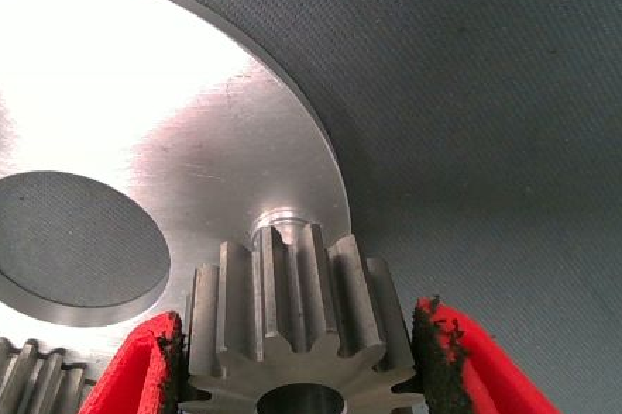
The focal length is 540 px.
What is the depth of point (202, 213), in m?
0.124
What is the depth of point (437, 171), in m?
0.125
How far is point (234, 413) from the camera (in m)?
0.090
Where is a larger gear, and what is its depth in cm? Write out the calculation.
Pixel: (301, 354)
Edge pixels: (189, 354), (407, 340)
Span in the image = √((407 − 189)² + (354 − 340)²) = 218 px
True span ≈ 3.5 cm
Depth = focal length × true span / span in the image = 540 × 3.5 / 218 = 8.7 cm
